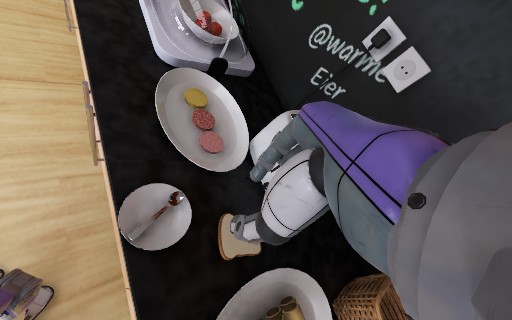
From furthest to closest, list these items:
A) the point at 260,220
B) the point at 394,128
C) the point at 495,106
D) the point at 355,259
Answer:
1. the point at 355,259
2. the point at 495,106
3. the point at 260,220
4. the point at 394,128

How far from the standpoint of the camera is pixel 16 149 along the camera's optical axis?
1.083 meters

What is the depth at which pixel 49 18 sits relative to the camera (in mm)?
1491

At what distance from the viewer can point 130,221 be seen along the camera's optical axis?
0.421 meters

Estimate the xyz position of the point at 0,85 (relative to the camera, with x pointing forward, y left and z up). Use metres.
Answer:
(1.168, 1.434, 0.418)

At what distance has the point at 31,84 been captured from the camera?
1250 millimetres

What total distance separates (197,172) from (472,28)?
0.720 meters

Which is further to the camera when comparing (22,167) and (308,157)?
(22,167)

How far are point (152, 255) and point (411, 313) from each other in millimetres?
478

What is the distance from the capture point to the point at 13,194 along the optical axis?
1005 mm

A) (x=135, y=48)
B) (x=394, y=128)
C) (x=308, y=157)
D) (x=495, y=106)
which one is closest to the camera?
(x=394, y=128)

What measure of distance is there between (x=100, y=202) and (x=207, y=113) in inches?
38.35

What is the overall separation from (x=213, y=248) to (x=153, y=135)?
0.324 m

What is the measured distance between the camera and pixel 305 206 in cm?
9.1

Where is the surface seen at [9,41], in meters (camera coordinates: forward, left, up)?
(1.290, 1.528, 0.735)

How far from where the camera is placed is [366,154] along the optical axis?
0.066 meters

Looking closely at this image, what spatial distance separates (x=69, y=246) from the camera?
1027 millimetres

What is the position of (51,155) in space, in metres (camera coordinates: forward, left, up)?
(1.149, 1.129, 0.025)

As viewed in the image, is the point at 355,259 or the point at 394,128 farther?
the point at 355,259

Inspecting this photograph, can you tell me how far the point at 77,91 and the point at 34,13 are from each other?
2.242ft

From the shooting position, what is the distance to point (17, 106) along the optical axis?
1166 mm

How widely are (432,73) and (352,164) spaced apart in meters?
0.647

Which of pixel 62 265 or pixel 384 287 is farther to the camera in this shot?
pixel 62 265
